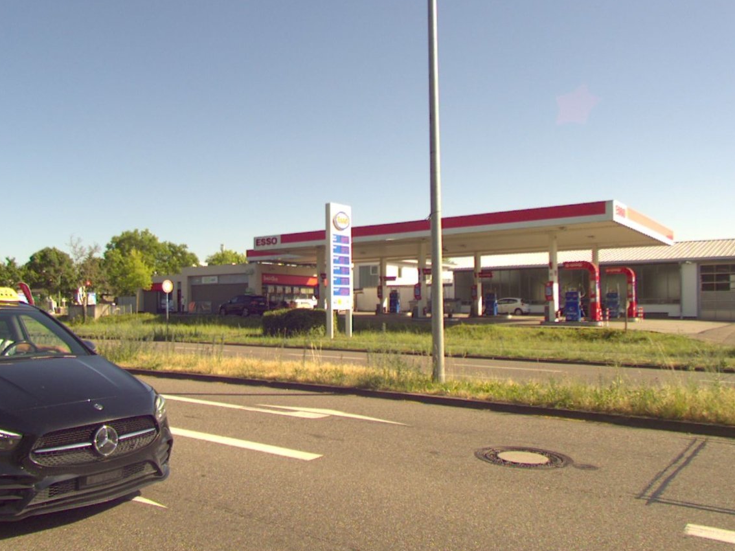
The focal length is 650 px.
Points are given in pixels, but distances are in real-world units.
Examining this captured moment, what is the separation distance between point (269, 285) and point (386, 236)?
18.9 meters

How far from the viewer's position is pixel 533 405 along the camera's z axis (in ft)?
28.7

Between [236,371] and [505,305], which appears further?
[505,305]

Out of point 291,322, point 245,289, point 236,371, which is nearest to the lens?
point 236,371

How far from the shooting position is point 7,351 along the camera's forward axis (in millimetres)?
5789

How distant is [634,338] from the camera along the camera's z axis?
2883 cm

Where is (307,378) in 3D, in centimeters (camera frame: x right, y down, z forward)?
(-102, 167, 1075)

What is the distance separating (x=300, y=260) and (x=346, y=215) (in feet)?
74.1

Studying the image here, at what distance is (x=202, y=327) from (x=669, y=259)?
119ft

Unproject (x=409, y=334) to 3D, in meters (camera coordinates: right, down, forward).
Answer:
(2.08, 2.98, 34.36)

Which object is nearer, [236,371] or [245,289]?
[236,371]

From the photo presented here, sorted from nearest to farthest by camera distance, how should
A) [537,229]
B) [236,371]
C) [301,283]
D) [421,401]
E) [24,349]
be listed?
[24,349] < [421,401] < [236,371] < [537,229] < [301,283]

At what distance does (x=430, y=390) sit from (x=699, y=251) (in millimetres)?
52447

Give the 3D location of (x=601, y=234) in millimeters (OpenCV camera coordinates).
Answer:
(13195, -2281, 39895)

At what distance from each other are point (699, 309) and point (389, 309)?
22554 millimetres

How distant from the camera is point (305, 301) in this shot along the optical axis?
201 ft

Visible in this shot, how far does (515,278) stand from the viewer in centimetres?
5967

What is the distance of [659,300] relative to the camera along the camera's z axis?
5454cm

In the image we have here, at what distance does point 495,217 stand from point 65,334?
3235cm

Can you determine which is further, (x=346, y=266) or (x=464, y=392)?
(x=346, y=266)

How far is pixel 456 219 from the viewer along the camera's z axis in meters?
37.3

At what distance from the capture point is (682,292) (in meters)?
53.1

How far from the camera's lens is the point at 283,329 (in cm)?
3243
